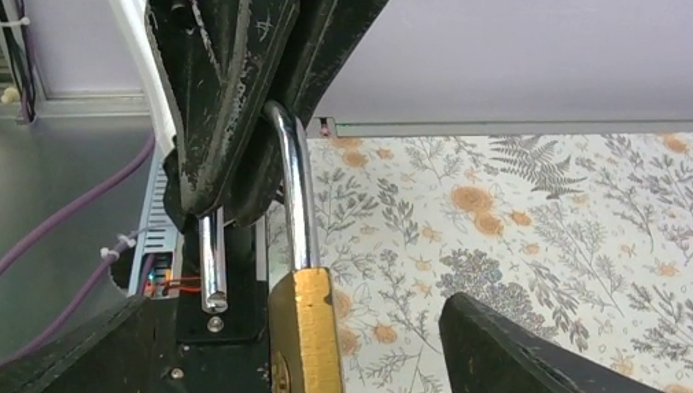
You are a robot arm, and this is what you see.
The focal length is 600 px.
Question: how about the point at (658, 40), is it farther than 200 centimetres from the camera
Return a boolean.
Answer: False

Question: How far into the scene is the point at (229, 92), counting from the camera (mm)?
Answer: About 161 millimetres

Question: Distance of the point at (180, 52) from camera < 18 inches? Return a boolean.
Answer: True

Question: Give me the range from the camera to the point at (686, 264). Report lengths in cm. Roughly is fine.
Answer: About 62 centimetres

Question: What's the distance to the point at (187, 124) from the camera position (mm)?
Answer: About 180 millimetres

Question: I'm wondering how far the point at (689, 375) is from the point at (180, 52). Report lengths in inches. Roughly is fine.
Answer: About 20 inches

